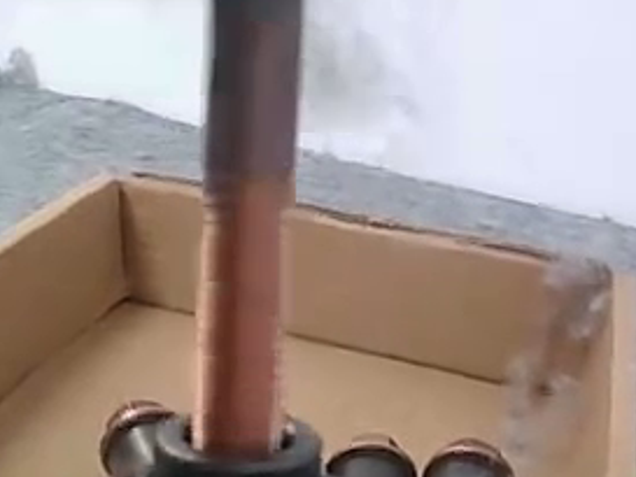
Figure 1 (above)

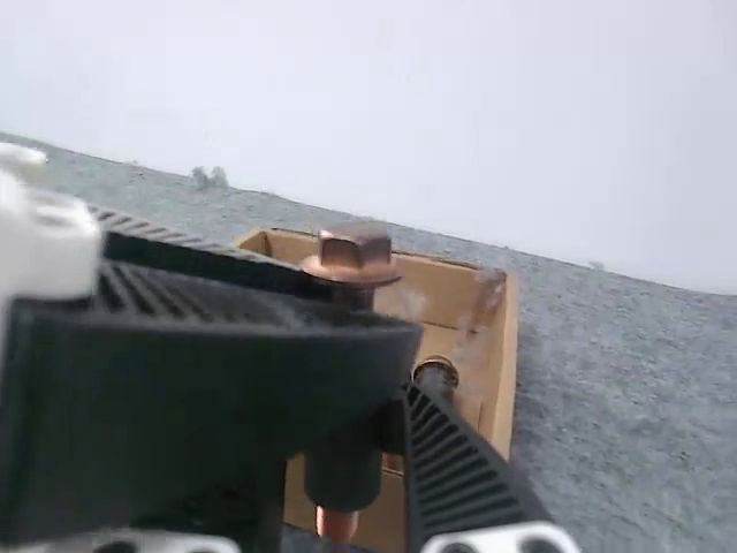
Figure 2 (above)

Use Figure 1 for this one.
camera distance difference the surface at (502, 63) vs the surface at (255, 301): 14.3 in.
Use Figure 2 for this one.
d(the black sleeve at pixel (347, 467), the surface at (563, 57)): 15.2 in.
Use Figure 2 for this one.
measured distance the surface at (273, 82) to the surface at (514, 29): 8.7 in.
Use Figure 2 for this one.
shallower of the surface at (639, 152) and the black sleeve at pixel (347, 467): The black sleeve at pixel (347, 467).
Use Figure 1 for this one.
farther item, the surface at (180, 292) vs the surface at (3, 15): The surface at (3, 15).
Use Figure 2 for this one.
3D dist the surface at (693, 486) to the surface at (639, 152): 10.8 in.
